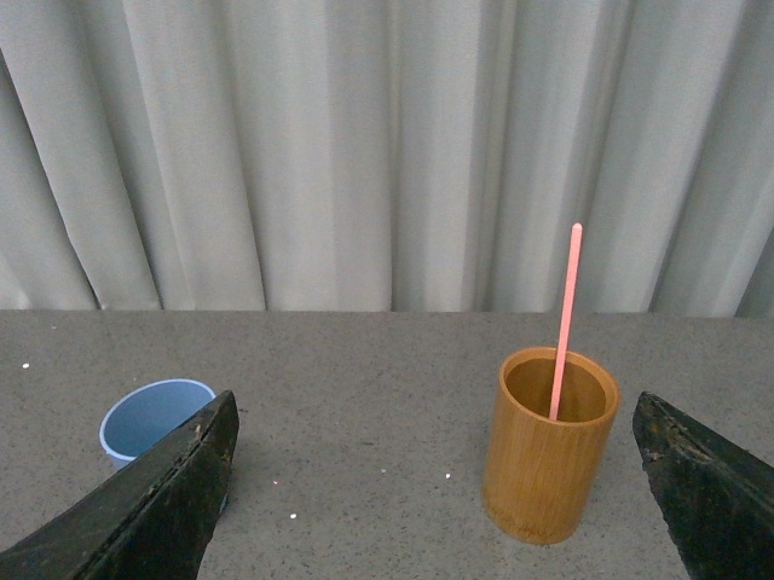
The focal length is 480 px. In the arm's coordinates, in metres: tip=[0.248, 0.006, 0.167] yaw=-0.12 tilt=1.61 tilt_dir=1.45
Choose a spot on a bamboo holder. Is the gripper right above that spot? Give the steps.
Bamboo holder: at (541, 459)
Going straight down, the gripper lands: below the picture
Gap right in the picture ≈ 0.090 m
Gap up in the picture ≈ 0.157 m
Picture right, in the arm's axes = (cos(yaw), sin(yaw)) = (cos(-0.12), sin(-0.12)) = (0.993, -0.120)
Picture up, in the arm's axes = (-sin(yaw), cos(yaw)) = (0.120, 0.993)
Move = gap right × picture right + gap up × picture up = 0.090 × (0.993, -0.120) + 0.157 × (0.120, 0.993) = (0.108, 0.145) m
Target = tip + move = (0.248, 0.006) + (0.108, 0.145) = (0.356, 0.151) m
Length of the move = √(0.108² + 0.145²) = 0.181 m
Lined up (within 0.02 m)? 0.181 ≥ 0.02, so no
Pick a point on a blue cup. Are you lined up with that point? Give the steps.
Blue cup: at (138, 422)
Going straight down, the gripper lands: below the picture
Gap right in the picture ≈ -0.204 m
Gap up in the picture ≈ 0.199 m
Picture right, in the arm's axes = (cos(yaw), sin(yaw)) = (cos(-0.12), sin(-0.12)) = (0.993, -0.120)
Picture up, in the arm's axes = (-sin(yaw), cos(yaw)) = (0.120, 0.993)
Move = gap right × picture right + gap up × picture up = -0.204 × (0.993, -0.120) + 0.199 × (0.120, 0.993) = (-0.179, 0.222) m
Target = tip + move = (0.248, 0.006) + (-0.179, 0.222) = (0.069, 0.228) m
Length of the move = √((-0.179)² + 0.222²) = 0.285 m
Lined up (within 0.02 m)? 0.285 ≥ 0.02, so no
